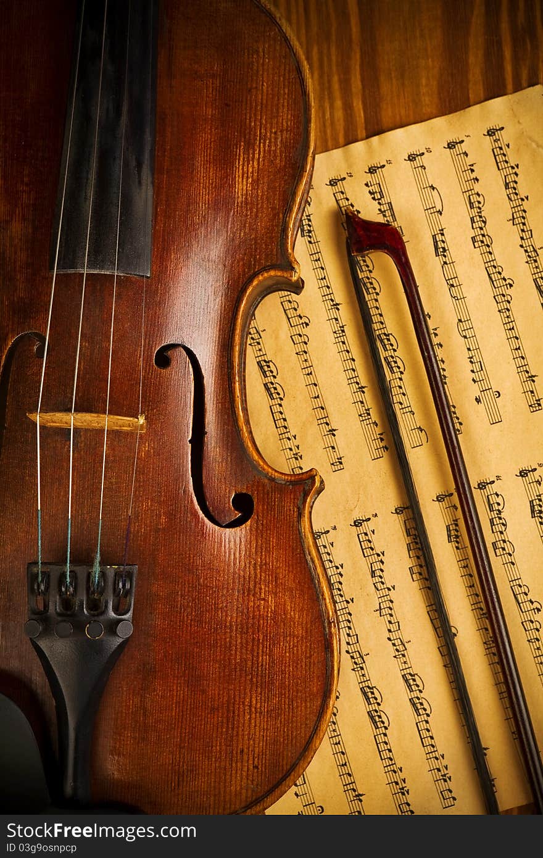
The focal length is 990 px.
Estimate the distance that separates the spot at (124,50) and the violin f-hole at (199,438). 16.4 cm
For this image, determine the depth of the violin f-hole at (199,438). 39.0 cm
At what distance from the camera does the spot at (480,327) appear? 49.7 cm
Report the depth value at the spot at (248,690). 37.5 cm
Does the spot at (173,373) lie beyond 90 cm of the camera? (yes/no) No
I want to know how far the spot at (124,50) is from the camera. 40.7 cm
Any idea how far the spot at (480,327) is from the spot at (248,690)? 22.5 cm
